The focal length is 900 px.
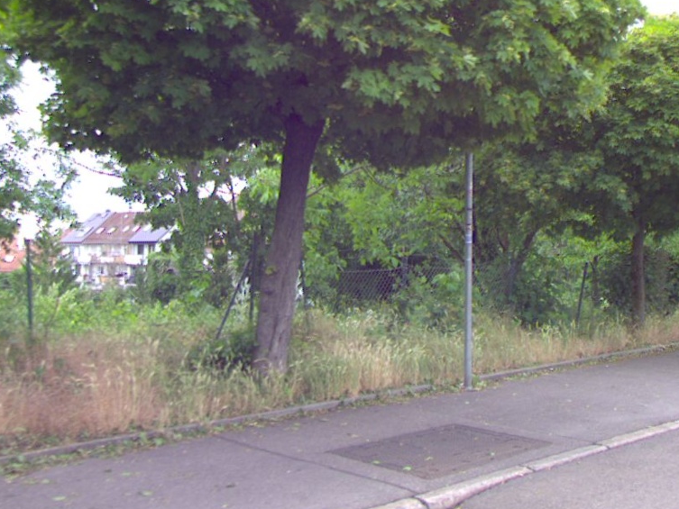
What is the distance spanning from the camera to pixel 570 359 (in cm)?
1191

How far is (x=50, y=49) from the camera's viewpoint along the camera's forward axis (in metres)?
7.23

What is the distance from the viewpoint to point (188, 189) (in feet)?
74.8

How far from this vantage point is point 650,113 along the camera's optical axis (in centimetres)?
1190

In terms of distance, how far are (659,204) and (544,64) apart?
6.54m

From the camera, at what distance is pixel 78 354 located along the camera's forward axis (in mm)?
7754

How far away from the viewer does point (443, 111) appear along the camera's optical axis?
8397 mm

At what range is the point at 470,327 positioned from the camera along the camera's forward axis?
1188cm

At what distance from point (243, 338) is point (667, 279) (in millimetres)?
9875

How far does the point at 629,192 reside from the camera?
12.2 m

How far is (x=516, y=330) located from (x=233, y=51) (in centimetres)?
713

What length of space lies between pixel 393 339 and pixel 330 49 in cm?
344

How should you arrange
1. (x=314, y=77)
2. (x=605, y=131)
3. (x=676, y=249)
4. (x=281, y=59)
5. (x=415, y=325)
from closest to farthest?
(x=281, y=59), (x=314, y=77), (x=415, y=325), (x=605, y=131), (x=676, y=249)

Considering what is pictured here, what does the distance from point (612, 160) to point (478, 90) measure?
5.58 metres

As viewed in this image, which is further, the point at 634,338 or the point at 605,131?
the point at 634,338

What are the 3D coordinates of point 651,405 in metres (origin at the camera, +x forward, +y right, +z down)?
(9.03, 2.98, 1.41)

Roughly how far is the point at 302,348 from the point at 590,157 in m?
4.66

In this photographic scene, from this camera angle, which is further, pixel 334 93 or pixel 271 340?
pixel 271 340

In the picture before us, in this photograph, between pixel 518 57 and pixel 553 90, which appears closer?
pixel 518 57

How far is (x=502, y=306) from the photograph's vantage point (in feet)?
43.9

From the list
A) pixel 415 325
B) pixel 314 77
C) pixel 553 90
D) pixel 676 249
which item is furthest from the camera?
pixel 676 249

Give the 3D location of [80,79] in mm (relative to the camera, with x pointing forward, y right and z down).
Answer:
(7094, -2109, -1374)

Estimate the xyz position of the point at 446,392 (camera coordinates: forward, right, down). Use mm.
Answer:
(9450, 1086, 1373)
